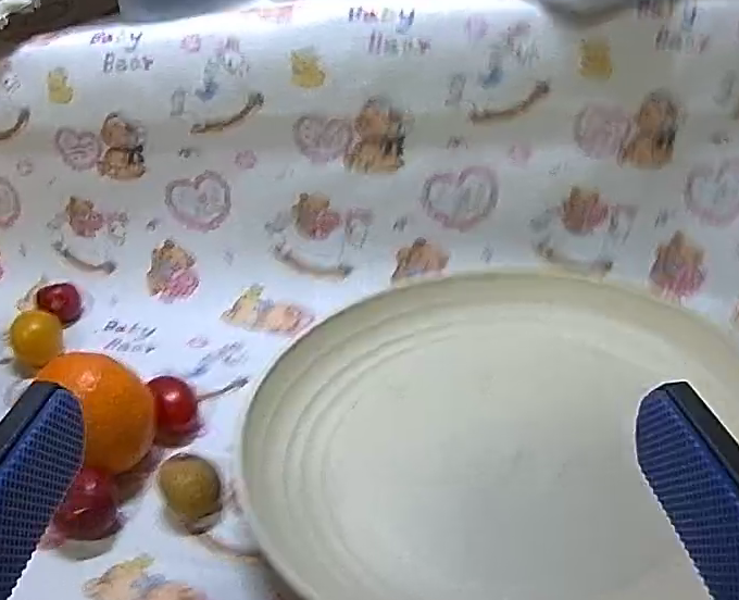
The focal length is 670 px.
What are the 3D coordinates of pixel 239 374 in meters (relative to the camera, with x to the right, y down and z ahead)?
(-0.058, 0.034, 0.297)

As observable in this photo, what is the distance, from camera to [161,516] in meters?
0.228

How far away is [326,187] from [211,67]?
0.263 ft

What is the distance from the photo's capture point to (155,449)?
0.257 meters

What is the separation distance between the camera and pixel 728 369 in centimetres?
23.8

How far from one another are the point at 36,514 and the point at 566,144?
273 mm

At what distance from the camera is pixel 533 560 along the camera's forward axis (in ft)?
0.651

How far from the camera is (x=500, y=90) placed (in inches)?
11.24

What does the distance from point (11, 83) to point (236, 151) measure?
0.133 metres

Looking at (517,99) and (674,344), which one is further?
(517,99)

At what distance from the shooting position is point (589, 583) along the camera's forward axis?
0.187 meters

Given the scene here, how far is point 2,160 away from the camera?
331 millimetres

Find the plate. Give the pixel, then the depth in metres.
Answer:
(472,439), 0.246 metres

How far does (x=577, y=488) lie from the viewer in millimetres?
219

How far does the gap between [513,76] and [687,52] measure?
8.5 cm

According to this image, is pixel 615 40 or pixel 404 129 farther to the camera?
pixel 404 129

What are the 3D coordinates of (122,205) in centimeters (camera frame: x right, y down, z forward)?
(-13.3, -4.8, 33.9)

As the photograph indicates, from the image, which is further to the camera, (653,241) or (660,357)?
(653,241)
